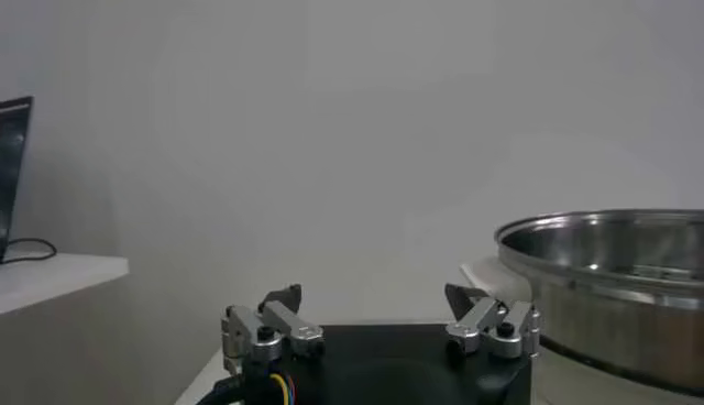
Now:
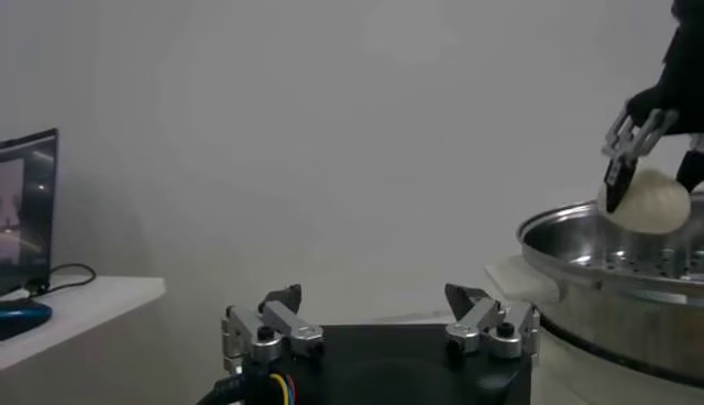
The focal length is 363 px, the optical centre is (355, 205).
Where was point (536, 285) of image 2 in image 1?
[509, 284]
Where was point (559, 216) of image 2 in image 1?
[537, 224]
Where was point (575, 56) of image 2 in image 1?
[562, 75]
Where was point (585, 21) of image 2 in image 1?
[573, 43]
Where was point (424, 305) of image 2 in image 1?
[397, 310]
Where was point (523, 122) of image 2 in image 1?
[507, 135]
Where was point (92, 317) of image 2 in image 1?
[46, 290]
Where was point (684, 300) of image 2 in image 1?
[652, 300]
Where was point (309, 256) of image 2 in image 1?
[285, 252]
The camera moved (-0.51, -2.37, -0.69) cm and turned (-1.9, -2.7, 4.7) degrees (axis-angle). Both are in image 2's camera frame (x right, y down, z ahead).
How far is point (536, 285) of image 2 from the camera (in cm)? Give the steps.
In image 1: (509, 284)
Lens distortion: small
With the camera's turn undone = (509, 284) rotated by (1.9, 2.7, -4.7) degrees = (534, 259)
Parallax in y = 259 - 285 = -26 px
Pixels from centre = 259 - 205 = 54 px
Depth = (focal length * move down - pixels from centre * move ahead) / parallax = (363 * (-2.37) - 54 * (-0.69)) / (-26) = (-860.31 - (-37.26)) / (-26) = -823.05 / (-26) = 31.7 cm
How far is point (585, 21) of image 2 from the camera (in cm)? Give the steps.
In image 1: (573, 43)
Lens distortion: small
With the camera's turn undone = (573, 43) rotated by (1.9, 2.7, -4.7) degrees = (586, 4)
Parallax in y = 4 - 21 = -17 px
Pixels from centre = 4 - 205 = -201 px
Depth = (focal length * move down - pixels from centre * move ahead) / parallax = (363 * (-2.37) - (-201) * (-0.69)) / (-17) = (-860.31 - 138.69) / (-17) = -999 / (-17) = 58.8 cm
